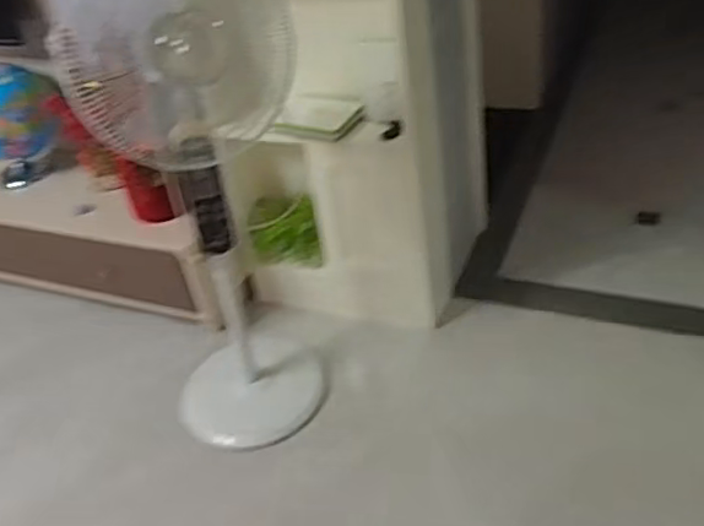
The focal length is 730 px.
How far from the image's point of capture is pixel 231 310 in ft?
6.203

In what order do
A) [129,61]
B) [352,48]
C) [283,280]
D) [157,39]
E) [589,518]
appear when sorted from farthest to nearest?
[283,280], [352,48], [589,518], [129,61], [157,39]

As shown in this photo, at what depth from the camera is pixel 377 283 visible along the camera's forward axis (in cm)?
207.7

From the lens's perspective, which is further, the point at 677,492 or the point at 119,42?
the point at 677,492

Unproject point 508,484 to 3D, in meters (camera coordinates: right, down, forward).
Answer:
(0.358, 0.508, 1.683)

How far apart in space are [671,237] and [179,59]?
169.0 centimetres

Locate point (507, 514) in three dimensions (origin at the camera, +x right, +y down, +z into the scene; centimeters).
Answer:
(34.2, 55.5, 162.5)

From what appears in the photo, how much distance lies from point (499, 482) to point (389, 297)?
0.607 metres

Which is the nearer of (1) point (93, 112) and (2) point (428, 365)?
(1) point (93, 112)

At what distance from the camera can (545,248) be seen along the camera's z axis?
2.378m

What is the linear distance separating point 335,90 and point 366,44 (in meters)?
0.143

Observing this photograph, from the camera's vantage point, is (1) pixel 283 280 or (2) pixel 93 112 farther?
(1) pixel 283 280

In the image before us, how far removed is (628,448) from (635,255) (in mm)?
764

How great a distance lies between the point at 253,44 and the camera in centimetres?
182.1

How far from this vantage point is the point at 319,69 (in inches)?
74.73

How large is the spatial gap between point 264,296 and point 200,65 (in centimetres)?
99.2

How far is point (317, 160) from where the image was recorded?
1.874 meters

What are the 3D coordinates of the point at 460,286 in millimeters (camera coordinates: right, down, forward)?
(340, 72, 2288)

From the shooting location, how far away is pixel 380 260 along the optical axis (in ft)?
6.749

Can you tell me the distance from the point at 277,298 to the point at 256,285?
0.269 feet

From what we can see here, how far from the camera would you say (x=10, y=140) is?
7.642ft

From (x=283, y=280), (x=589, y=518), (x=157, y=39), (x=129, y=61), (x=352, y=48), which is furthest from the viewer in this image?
(x=283, y=280)

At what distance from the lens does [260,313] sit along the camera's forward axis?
2.218 metres
